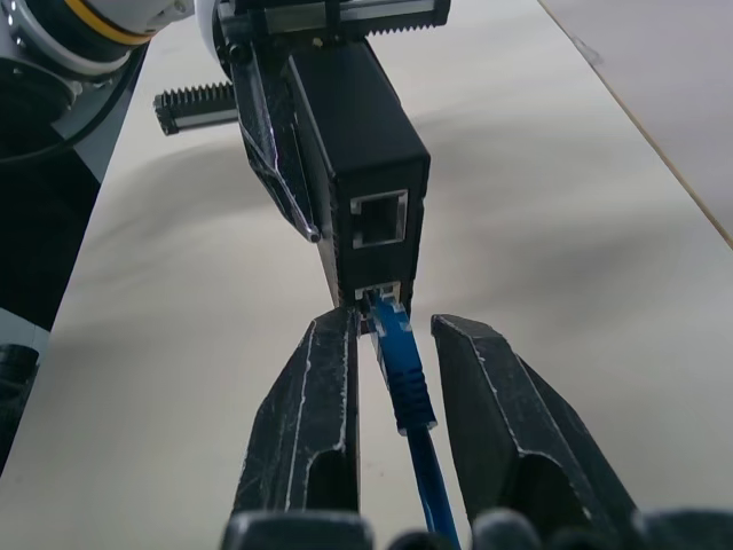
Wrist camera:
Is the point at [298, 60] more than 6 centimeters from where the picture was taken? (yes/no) yes
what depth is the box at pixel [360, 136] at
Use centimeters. Approximately 9.8 centimeters.
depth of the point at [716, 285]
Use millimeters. It's about 208 millimeters away.
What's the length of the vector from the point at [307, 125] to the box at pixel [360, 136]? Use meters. It comes to 0.014 meters.
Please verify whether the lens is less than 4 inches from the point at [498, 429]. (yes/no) yes
